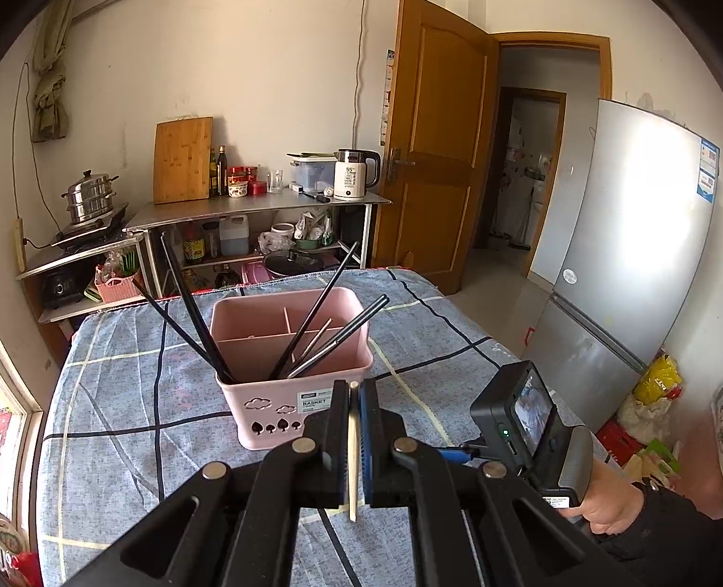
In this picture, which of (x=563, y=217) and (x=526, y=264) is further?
(x=526, y=264)

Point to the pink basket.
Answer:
(262, 404)

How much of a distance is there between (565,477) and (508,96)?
11.798 feet

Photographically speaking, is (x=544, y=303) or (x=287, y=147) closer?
(x=287, y=147)

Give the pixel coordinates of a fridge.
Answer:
(628, 271)

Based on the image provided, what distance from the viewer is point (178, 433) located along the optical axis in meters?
0.261

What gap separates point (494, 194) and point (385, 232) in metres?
2.217

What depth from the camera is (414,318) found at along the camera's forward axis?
0.531 metres

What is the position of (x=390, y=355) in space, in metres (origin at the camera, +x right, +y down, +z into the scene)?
(0.045, 0.094, 0.431)

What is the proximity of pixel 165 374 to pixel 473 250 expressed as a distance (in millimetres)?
3255

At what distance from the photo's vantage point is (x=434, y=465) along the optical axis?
0.220ft

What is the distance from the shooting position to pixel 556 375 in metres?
0.922

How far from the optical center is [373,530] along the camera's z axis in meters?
0.206

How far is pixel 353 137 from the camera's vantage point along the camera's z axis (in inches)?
61.30

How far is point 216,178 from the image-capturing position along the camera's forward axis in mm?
1272

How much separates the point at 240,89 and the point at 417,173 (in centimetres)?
106.8

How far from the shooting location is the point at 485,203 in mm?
2999

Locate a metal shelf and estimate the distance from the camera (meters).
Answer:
[262,207], 1.121 meters

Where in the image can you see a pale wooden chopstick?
(352, 451)

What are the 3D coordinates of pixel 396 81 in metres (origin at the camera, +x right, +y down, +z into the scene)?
(0.184, -1.060, 1.147)

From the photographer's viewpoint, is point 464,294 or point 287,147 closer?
point 287,147
